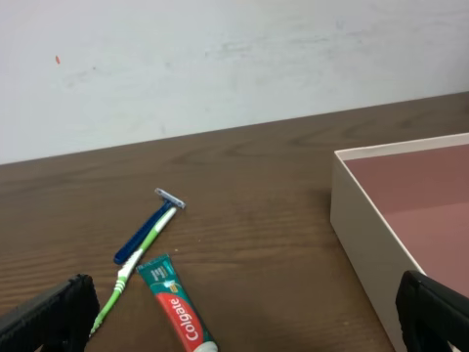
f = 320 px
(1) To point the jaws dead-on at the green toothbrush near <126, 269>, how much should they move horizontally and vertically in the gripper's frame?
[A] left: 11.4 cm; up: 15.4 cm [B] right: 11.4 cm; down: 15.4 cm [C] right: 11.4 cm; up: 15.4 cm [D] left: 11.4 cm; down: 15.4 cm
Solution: [D]
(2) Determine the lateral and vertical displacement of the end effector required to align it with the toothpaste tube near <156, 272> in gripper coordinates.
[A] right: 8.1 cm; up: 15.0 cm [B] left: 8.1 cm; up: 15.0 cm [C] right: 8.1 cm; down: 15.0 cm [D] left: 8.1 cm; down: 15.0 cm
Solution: [D]
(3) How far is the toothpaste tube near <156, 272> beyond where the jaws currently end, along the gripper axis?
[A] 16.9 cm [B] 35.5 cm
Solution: [A]
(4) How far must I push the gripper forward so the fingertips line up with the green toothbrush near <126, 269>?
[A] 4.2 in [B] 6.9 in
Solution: [B]
